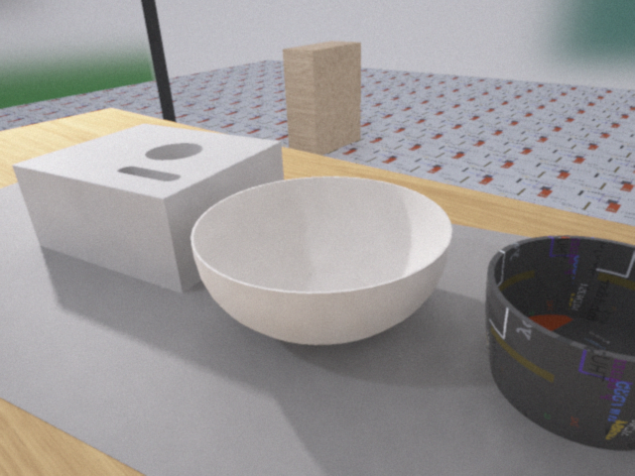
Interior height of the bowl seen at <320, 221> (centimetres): 5.6 cm
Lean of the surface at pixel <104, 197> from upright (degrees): 0 degrees
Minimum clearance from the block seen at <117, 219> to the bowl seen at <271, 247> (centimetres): 2.0 cm
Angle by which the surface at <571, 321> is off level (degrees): 1 degree
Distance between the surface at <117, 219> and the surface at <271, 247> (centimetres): 10.4 cm
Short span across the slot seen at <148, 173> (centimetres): 1.4 cm
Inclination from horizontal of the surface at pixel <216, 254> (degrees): 65 degrees
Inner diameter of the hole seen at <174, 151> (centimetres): 4.4 cm
